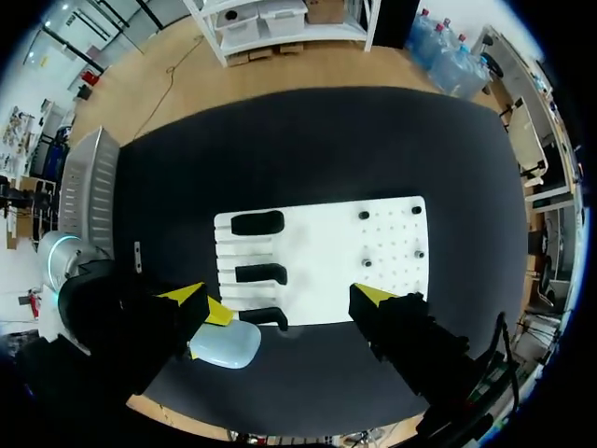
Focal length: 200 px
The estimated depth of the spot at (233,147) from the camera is 275 millimeters.
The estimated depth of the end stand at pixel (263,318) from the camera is 223 millimeters.
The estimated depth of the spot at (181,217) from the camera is 277 millimeters.
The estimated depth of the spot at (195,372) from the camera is 252 millimeters.
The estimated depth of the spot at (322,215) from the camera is 245 millimeters.
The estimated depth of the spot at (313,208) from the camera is 247 millimeters.
